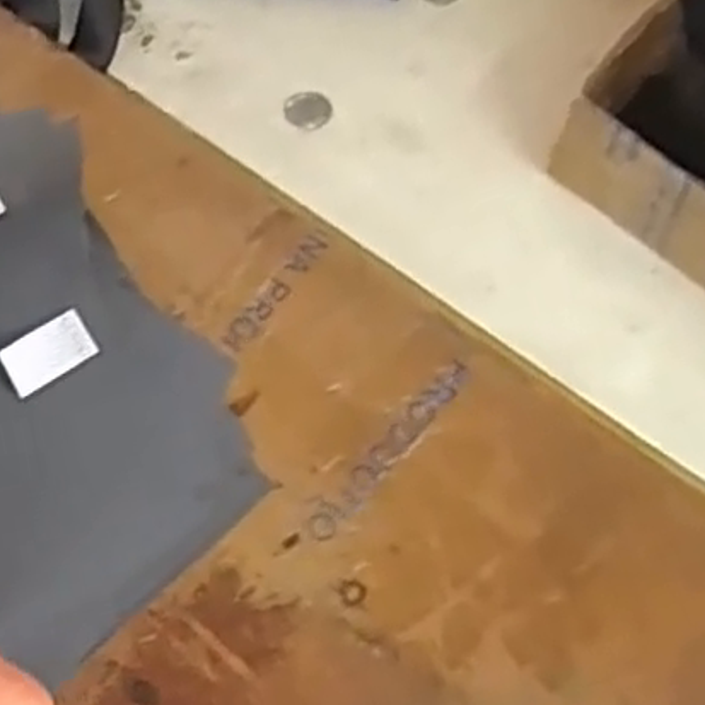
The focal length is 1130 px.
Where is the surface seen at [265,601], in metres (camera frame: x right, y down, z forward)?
(-0.037, 0.102, 0.467)

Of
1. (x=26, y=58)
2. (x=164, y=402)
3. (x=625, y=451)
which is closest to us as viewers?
(x=164, y=402)

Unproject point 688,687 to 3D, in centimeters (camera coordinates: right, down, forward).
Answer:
(12.9, 13.0, 46.4)

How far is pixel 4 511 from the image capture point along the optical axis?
0.426 meters

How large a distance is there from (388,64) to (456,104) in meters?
0.044

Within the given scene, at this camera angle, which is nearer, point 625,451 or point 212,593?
point 212,593

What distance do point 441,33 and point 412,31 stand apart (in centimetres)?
1.6

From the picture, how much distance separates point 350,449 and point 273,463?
0.112 ft

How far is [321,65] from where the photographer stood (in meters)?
0.610

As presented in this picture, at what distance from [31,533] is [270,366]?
138 millimetres

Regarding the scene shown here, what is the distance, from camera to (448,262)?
560mm

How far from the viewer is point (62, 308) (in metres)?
0.431

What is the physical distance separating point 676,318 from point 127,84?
1.024ft

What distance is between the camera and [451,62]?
24.12 inches

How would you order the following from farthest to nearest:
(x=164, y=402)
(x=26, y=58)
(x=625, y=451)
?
(x=26, y=58)
(x=625, y=451)
(x=164, y=402)

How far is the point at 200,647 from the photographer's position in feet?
1.496

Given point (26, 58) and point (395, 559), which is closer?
point (395, 559)

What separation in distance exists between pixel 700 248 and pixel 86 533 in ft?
0.975

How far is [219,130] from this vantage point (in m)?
0.607

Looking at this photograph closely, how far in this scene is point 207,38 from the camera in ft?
2.051

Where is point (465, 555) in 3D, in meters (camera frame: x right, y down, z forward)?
(0.046, 0.084, 0.482)

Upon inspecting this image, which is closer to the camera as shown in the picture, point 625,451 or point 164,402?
point 164,402

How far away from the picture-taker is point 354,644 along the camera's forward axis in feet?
1.516
